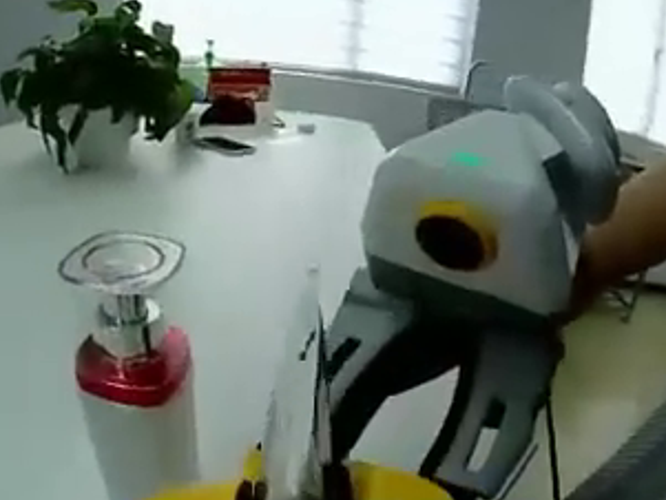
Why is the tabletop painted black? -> It isn't black; the tabletop is white.
Which is the more faraway one, the white pump bottle seen at (129, 386) or the potted plant seen at (98, 78)? -> the potted plant
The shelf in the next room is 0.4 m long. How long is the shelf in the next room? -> 0.4 m
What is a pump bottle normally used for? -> Dispensing liquids such as soap or lotion.
How much further away from here is the point at (370, 27) than the point at (251, 388)? Roughly is fine. -> 180 cm
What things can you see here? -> A potted plant, a pump bottle, a table, a grey gripper device, an arm and windows.
